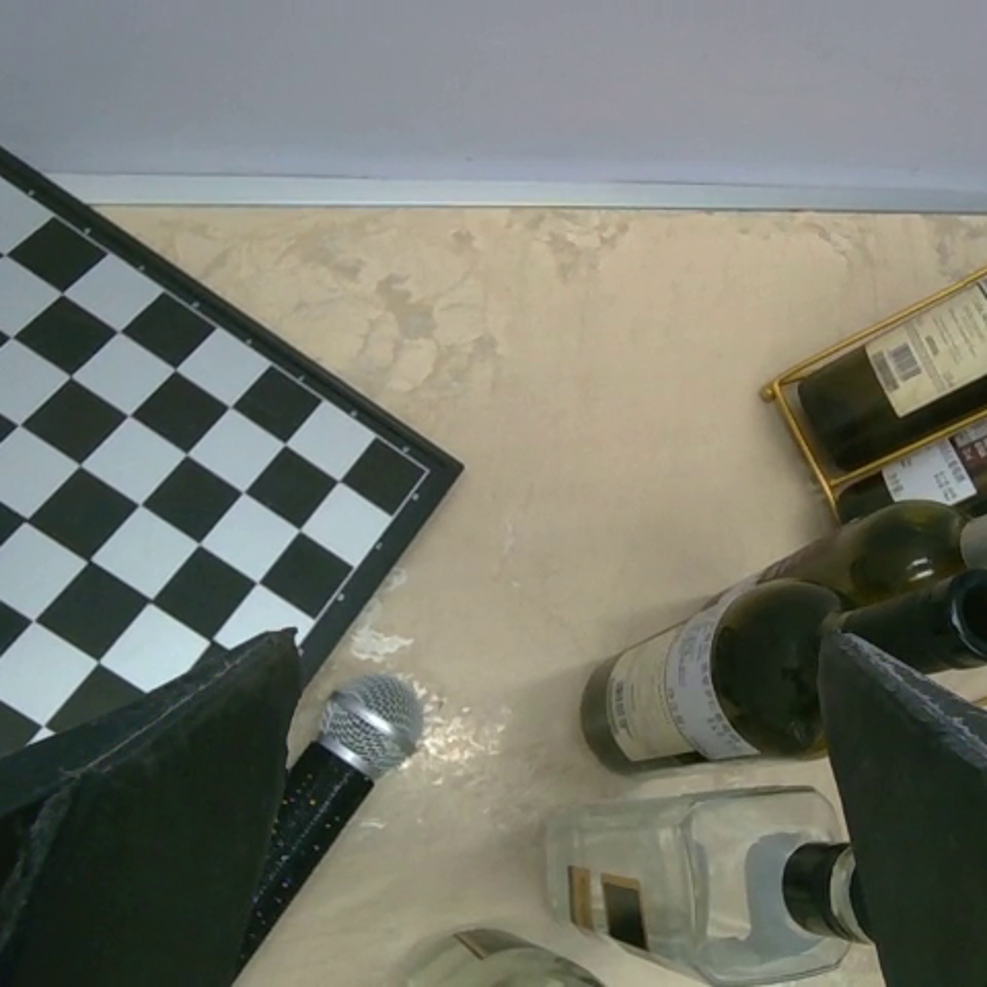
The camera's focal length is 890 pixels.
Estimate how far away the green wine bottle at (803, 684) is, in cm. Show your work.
Actual size ≈ 6.9 cm
Opposite edges: (795, 581), (809, 757)
Apparent size = √((809 − 795)² + (757 − 581)²) = 177 px
Distance = focal length × actual size ÷ apparent size = 890 × 6.9 ÷ 177 = 34.7 cm
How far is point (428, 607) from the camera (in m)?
0.504
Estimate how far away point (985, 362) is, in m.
0.538
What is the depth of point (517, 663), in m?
0.511
